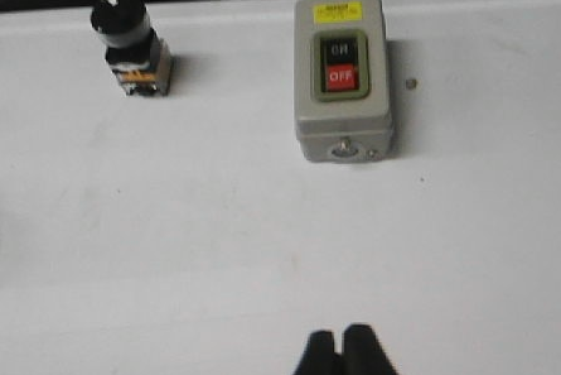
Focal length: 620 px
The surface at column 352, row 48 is 5.2 cm above the table.
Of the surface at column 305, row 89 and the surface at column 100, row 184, the surface at column 100, row 184 is lower.
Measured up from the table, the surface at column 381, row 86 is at 5.0 cm.
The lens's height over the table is 34.1 cm.
